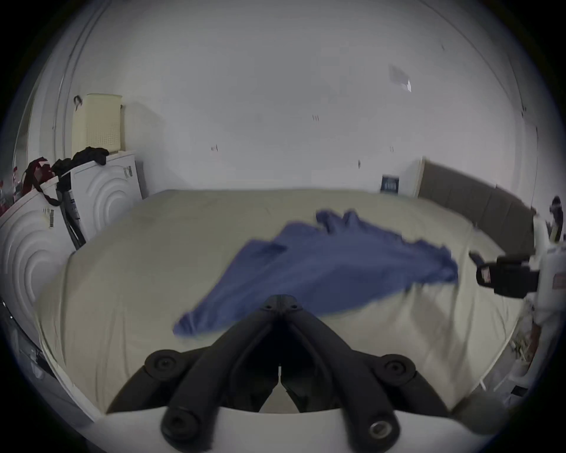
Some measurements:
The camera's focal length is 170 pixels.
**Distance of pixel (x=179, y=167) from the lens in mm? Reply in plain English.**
Along the camera's viewing axis, pixel (x=179, y=167) is 980mm out.

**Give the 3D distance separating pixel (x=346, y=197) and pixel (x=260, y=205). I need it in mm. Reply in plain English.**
The estimated distance from pixel (x=260, y=205) to pixel (x=346, y=197) is 402mm.

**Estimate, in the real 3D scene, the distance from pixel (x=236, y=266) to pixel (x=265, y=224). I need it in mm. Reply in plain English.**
A string stretched from pixel (x=236, y=266) to pixel (x=265, y=224) would measure 197mm.

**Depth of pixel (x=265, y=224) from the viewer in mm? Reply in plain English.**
The distance between the lens and pixel (x=265, y=224) is 506mm.

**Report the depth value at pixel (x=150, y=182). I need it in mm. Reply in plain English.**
Measured from the camera, pixel (x=150, y=182) is 1000mm away.

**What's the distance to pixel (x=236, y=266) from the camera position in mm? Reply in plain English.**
Measured from the camera, pixel (x=236, y=266) is 334mm away.

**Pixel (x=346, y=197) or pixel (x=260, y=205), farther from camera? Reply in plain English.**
Checking pixel (x=346, y=197) against pixel (x=260, y=205), the farther from the camera turns out to be pixel (x=346, y=197).

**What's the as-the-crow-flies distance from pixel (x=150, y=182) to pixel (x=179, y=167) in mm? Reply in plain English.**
Straight-line distance, pixel (x=150, y=182) to pixel (x=179, y=167): 316mm.

